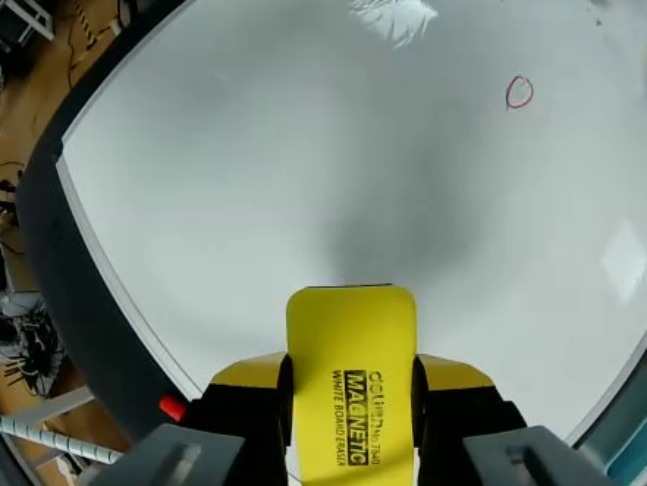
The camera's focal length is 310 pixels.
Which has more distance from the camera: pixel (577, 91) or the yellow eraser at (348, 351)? pixel (577, 91)
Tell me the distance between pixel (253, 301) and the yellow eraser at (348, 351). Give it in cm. 12.2
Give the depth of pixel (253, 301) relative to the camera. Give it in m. 0.208
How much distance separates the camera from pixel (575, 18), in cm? 17.8
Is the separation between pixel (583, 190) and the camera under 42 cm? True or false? True
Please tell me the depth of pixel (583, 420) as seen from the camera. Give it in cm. 16.7
